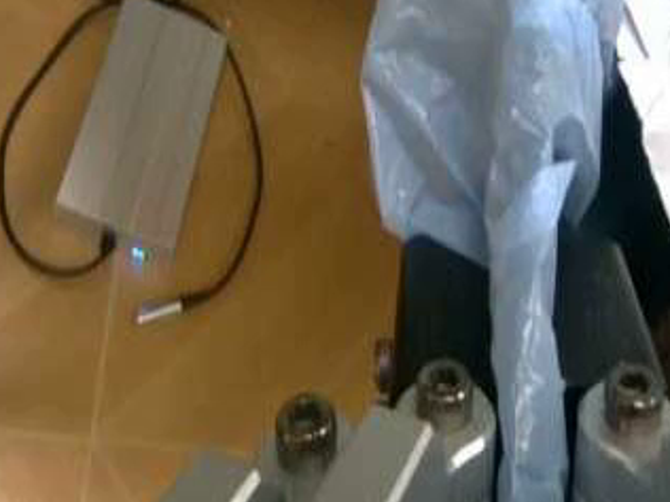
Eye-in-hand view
<question>What is the depth value of the spot at 134,155? Roughly is fine. Write numbers in words.</question>
<answer>eighty-six centimetres</answer>
<question>Camera-to-spot at 306,178 range? Roughly is fine. Write numbers in words.</question>
<answer>ninety-eight centimetres</answer>
<question>How far from the camera would you say the spot at 179,439 is? Roughly is fine. Write numbers in words.</question>
<answer>eighty-three centimetres</answer>
